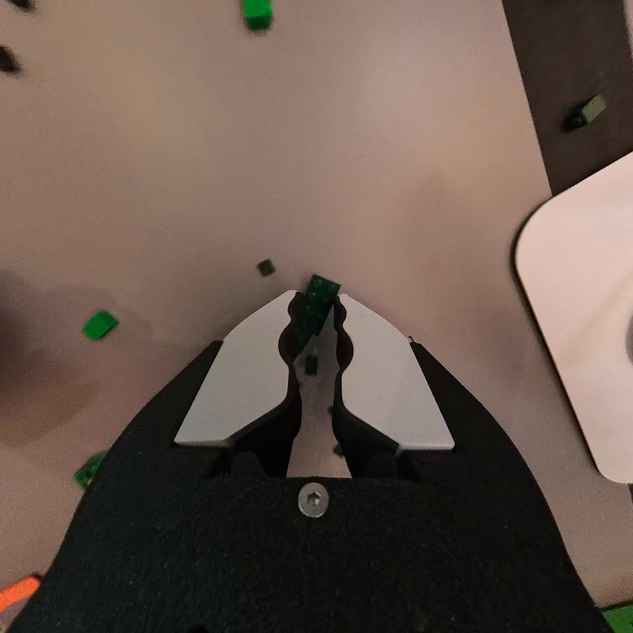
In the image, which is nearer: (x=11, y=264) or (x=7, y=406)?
(x=11, y=264)

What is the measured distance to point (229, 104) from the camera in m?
0.131

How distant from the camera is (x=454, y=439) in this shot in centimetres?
6.4

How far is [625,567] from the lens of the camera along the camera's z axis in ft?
0.759

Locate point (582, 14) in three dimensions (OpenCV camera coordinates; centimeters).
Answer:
(12.0, -13.6, 12.0)

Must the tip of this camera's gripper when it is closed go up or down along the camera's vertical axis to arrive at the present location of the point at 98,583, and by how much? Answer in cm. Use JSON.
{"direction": "down", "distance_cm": 5.0}

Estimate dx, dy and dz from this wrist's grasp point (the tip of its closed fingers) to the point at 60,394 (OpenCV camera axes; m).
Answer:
(-0.176, 0.063, 0.039)

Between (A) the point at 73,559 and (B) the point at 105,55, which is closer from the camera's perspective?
(A) the point at 73,559

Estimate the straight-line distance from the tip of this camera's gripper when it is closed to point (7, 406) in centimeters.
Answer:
23.1

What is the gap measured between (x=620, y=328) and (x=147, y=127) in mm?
291

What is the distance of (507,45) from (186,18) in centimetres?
14.8

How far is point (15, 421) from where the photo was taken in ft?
0.620

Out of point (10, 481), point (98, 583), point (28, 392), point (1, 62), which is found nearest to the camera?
point (98, 583)

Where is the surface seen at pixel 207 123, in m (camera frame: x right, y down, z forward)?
(-0.055, -0.097, 0.133)

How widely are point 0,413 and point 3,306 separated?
3.30 inches

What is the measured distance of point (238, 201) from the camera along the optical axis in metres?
0.145

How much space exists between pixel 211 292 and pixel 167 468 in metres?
0.118

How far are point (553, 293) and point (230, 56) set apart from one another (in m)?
0.212

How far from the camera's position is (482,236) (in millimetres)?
150

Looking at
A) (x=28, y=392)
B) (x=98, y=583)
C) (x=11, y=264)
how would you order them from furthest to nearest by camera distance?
(x=28, y=392) → (x=11, y=264) → (x=98, y=583)

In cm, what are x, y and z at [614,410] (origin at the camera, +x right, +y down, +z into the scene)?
(20.2, 6.4, 18.0)

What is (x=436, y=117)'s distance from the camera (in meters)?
0.132

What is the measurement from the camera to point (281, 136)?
0.444 ft

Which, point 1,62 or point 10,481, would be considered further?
point 10,481

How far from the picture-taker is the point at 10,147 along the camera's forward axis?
0.137m

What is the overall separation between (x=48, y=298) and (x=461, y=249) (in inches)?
9.77

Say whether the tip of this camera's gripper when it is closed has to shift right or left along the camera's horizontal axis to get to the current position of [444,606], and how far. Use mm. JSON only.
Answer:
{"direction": "right", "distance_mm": 18}
